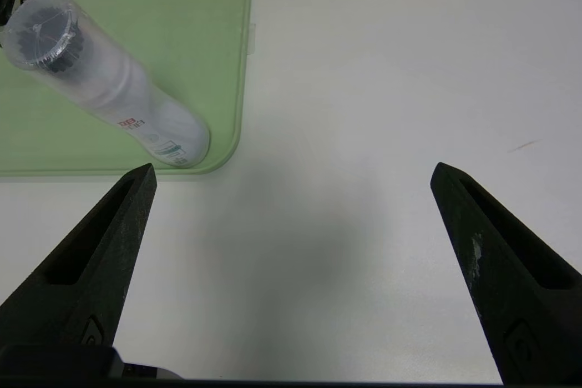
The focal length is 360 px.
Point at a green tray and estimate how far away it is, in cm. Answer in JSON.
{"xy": [3, 120], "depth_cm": 34.9}
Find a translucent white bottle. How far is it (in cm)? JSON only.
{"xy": [57, 45], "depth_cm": 14.9}
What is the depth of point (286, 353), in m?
0.24
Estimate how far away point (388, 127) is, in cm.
25.7
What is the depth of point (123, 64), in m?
0.18
